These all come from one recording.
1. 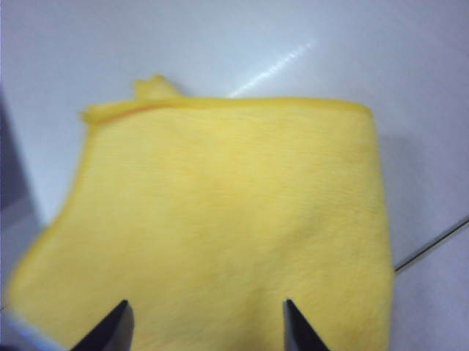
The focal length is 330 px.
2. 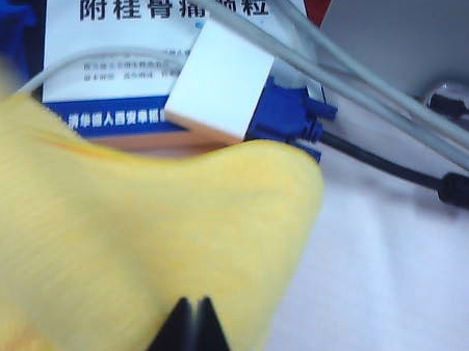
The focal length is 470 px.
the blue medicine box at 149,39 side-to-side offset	Left 0.040 m.
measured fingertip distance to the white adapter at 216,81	0.138 m.
